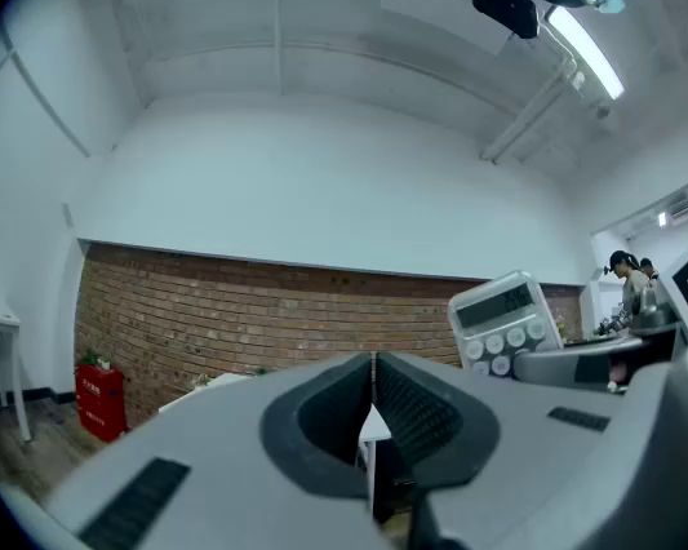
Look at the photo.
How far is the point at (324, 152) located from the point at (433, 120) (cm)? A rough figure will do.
124 centimetres.
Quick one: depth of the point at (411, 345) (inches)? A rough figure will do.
46 inches.
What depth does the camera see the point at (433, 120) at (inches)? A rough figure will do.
58 inches.
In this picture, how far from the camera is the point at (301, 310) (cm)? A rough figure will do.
117 centimetres.
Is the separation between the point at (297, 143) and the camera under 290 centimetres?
Yes.
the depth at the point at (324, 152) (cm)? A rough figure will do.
125 centimetres.
